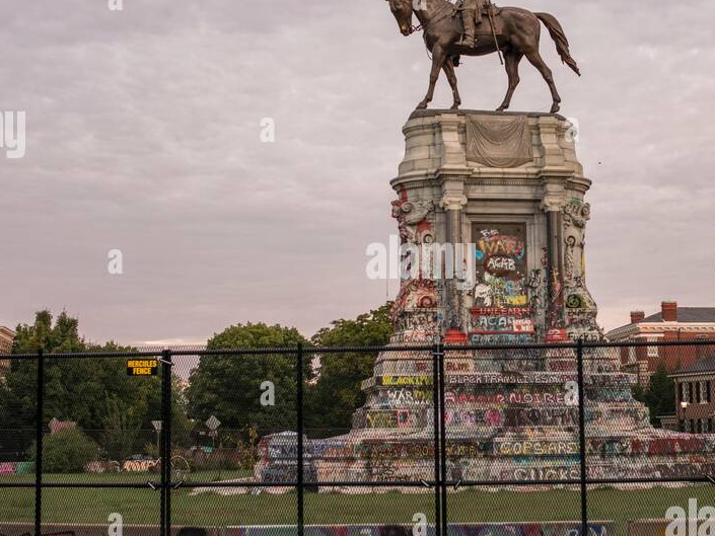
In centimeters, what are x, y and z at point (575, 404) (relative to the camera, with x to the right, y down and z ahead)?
(747, 468, 3676)

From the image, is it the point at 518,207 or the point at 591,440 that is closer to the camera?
the point at 591,440

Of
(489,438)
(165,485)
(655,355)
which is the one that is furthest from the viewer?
(655,355)

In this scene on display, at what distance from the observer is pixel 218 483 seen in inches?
565

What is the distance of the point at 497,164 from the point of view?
40909mm

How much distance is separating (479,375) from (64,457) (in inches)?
749

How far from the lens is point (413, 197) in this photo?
4077 centimetres

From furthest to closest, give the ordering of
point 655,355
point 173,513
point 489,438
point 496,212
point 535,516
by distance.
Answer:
point 655,355 > point 496,212 > point 489,438 > point 173,513 > point 535,516

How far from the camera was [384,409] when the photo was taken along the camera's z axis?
1458 inches

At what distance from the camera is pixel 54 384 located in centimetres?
5980

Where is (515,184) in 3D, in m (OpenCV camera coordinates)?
(5.93, -3.11, 40.59)

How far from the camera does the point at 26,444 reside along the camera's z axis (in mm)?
24193

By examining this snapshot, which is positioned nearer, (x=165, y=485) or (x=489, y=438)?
(x=165, y=485)

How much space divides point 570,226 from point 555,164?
2431 mm

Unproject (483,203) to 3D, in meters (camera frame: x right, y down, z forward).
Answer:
(4.71, -2.43, 40.60)

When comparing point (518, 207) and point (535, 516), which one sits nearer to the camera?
point (535, 516)

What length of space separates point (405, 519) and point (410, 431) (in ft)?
40.8

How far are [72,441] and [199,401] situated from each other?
4424 cm

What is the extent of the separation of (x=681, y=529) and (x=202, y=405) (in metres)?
54.5

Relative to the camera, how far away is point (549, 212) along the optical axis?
39794mm

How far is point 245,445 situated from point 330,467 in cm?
1040

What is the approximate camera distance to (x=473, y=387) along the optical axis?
1445 inches

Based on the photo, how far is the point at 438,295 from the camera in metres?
39.6
